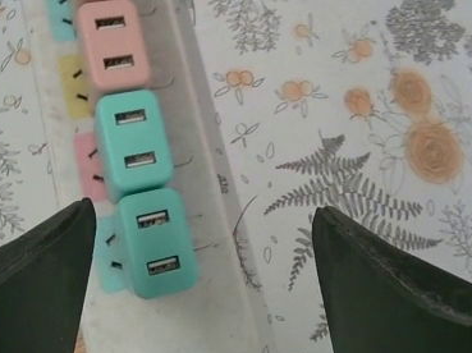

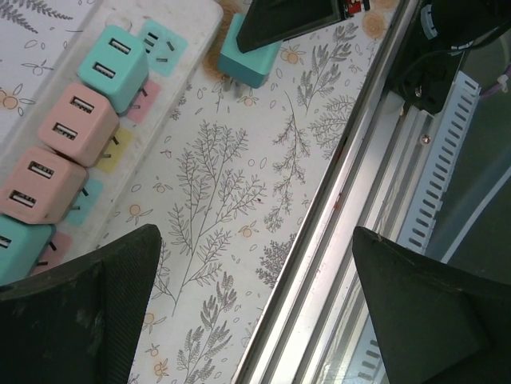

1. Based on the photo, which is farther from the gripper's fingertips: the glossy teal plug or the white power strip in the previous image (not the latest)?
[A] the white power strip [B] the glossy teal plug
[A]
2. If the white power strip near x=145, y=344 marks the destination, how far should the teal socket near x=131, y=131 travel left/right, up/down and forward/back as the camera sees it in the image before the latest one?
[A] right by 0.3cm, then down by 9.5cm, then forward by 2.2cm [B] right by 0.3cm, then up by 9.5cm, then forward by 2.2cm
[A]
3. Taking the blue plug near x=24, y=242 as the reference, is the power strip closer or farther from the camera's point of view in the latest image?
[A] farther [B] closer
[A]
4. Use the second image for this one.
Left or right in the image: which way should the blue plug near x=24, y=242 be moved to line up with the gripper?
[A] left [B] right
[B]
